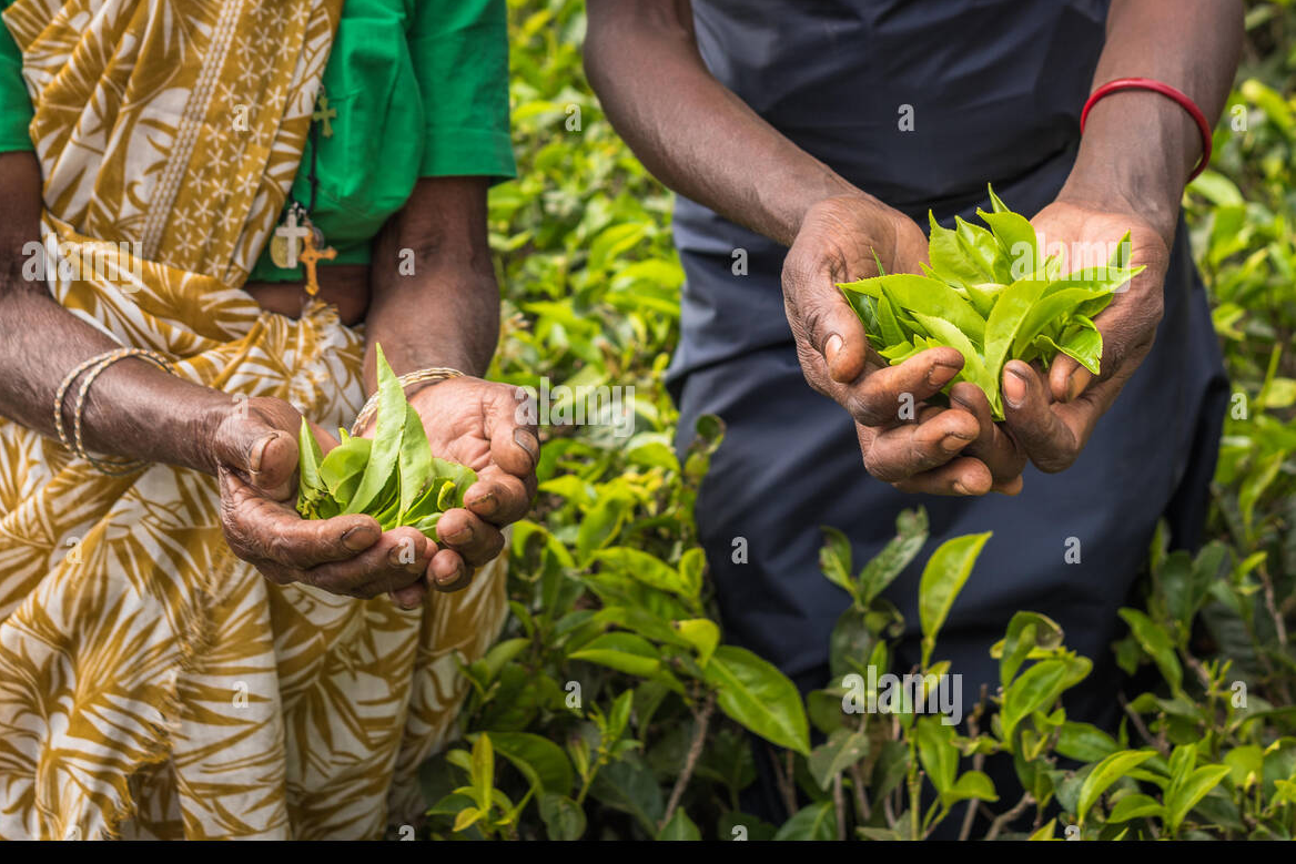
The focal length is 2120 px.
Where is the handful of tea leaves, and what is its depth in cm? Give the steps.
Pixel: (991, 302)
Endpoints: (854, 308), (1143, 267)
Size in the image = sqrt((1143 - 854)^2 + (308 - 267)^2) = 292 px
Physical size: about 13.5 cm
Distance from the camera = focal length * physical size / size in the image = 2120 * 13.5 / 292 = 98.0 cm
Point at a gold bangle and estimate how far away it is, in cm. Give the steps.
Pixel: (84, 397)
Endpoints: (94, 468), (125, 348)
Size in the image = sqrt((125 - 94)^2 + (468 - 348)^2) = 124 px
Physical size: about 6.4 cm
Distance from the camera = focal length * physical size / size in the image = 2120 * 6.4 / 124 = 109.4 cm
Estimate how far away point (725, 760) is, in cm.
124.1
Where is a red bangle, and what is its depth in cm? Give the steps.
Pixel: (1167, 94)
Endpoints: (1102, 85), (1210, 135)
Size in the image = sqrt((1210 - 1102)^2 + (135 - 85)^2) = 119 px
Physical size: about 6.4 cm
Distance from the camera = focal length * physical size / size in the image = 2120 * 6.4 / 119 = 114.0 cm
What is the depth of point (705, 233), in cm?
132.3
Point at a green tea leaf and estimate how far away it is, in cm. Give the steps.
Pixel: (383, 440)
Endpoints: (376, 517), (383, 352)
Size in the image = sqrt((383 - 376)^2 + (517 - 352)^2) = 165 px
Physical size: about 7.9 cm
Distance from the camera = focal length * physical size / size in the image = 2120 * 7.9 / 165 = 101.5 cm
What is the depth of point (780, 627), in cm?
129.3
